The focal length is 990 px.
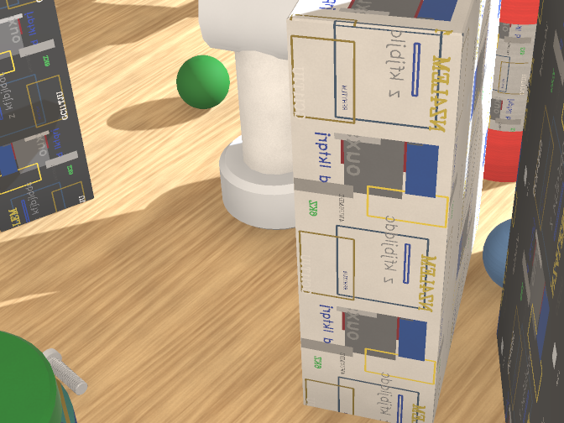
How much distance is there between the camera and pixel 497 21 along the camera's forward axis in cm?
51.9

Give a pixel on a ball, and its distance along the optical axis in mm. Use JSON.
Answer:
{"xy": [202, 81], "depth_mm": 712}

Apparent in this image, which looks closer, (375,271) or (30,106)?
(375,271)

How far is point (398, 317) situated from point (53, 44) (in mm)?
273

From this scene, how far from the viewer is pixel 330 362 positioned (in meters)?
0.485

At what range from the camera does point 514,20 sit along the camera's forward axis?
581mm

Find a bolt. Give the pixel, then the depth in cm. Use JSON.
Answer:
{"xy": [65, 372], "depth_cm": 52.3}

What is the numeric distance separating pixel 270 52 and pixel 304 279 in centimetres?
15.7

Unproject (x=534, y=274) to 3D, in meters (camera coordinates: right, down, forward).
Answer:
(0.105, 0.027, 0.416)

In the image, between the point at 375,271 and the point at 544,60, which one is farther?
the point at 375,271

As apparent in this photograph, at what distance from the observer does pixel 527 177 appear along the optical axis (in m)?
0.443

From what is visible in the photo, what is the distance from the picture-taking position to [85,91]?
30.22 inches

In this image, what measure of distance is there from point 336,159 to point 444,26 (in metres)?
0.074

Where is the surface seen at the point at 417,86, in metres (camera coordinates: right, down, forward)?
(0.051, -0.048, 0.375)

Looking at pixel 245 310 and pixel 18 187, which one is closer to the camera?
pixel 245 310

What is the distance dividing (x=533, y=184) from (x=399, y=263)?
0.066 meters

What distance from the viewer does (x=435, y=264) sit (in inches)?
16.82

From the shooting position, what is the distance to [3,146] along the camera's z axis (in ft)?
1.972

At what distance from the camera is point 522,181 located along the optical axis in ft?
1.506
